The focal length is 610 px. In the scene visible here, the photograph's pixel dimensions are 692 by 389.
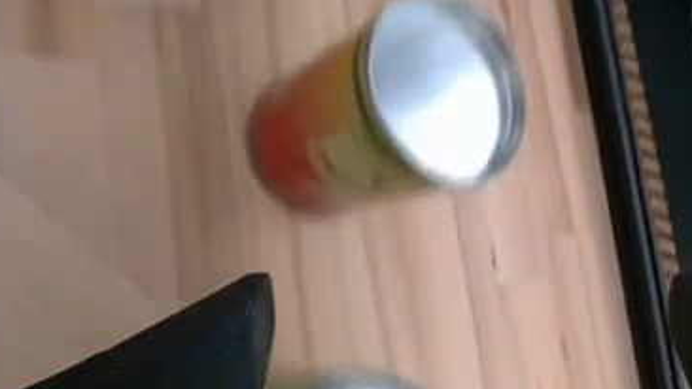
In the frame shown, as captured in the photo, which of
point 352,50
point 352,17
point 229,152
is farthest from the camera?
point 352,17

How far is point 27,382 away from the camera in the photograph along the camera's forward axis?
0.18m

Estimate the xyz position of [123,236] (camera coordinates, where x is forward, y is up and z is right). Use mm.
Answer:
(241, -16, -82)

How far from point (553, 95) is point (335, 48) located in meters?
0.21

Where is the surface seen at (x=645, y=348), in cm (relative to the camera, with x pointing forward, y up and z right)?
(37.9, -10.1, 19.7)

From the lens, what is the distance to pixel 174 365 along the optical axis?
75mm

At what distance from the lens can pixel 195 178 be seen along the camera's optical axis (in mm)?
258

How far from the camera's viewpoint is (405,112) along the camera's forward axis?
193 mm

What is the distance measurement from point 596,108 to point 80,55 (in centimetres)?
30.9

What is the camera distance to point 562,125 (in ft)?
1.25

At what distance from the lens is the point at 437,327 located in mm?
307

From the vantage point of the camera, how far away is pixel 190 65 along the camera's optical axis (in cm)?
26.4

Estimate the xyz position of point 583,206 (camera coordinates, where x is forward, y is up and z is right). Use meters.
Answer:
(0.381, -0.008, 0.154)

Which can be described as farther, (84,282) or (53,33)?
(53,33)

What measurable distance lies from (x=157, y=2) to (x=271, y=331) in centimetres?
19.6

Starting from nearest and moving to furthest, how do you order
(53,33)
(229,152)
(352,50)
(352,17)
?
(352,50) < (53,33) < (229,152) < (352,17)

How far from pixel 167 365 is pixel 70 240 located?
130 mm

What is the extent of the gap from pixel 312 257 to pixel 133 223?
0.08 meters

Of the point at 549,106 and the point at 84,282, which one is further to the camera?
the point at 549,106

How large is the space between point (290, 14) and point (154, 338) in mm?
235

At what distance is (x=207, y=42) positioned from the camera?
27.0 centimetres

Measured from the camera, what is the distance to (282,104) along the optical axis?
24.5 cm

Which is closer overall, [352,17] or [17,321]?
[17,321]
